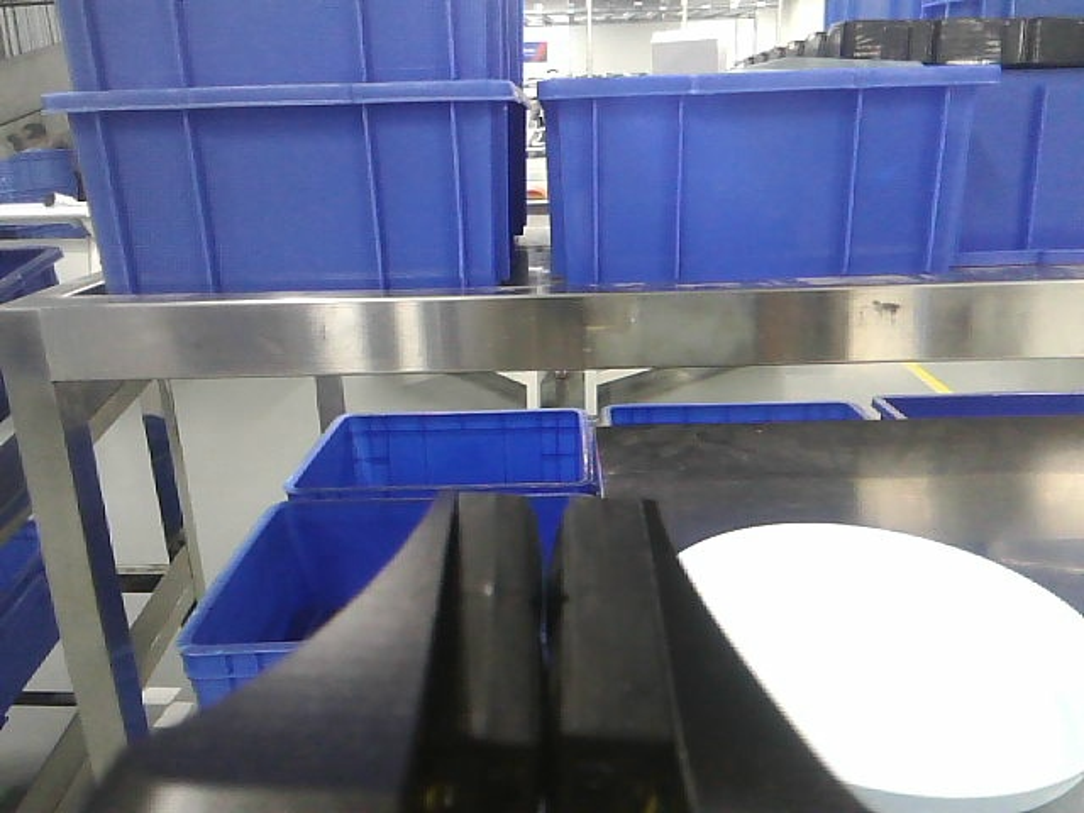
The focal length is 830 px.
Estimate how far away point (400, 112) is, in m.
0.637
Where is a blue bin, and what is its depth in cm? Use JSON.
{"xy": [1025, 161], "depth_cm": 75.0}
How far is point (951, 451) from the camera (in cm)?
57.1
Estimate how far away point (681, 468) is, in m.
0.562
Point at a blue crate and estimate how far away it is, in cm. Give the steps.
Position in the image: (852, 199)
Endpoints: (550, 185), (964, 167)
Size in the image = √((964 − 550)² + (185 − 167)²) = 414 px
Physical size ≈ 32.2 cm
Depth = focal length × physical size / size in the image = 830 × 32.2 / 414 = 64.6 cm
